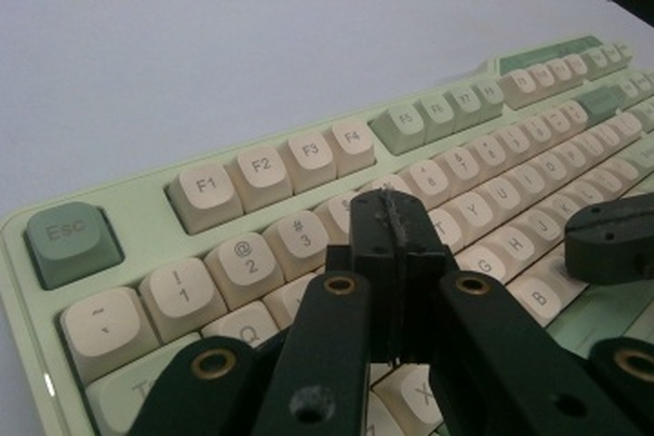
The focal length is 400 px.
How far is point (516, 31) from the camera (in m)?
0.333
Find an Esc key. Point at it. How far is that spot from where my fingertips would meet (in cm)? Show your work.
Where the fingertips would meet: pixel (376, 225), depth: about 11.2 cm
Esc key: pixel (71, 242), depth: about 9.9 cm
Ahead = object depth - fingertip depth = 9.9 - 11.2 = -1.3 cm
Right of the fingertips: about -7.8 cm
Down from the fingertips: about 0.4 cm
Distance = sqrt(ahead^2 + right^2 + down^2) = sqrt((-1.3)^2 + (-7.8)^2 + 0.4^2) = 7.9 cm
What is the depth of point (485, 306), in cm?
6.6
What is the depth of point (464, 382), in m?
0.066
